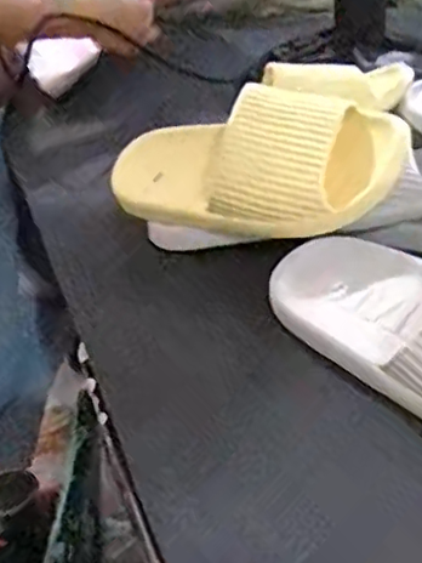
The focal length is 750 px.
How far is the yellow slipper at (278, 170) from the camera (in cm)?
60.1
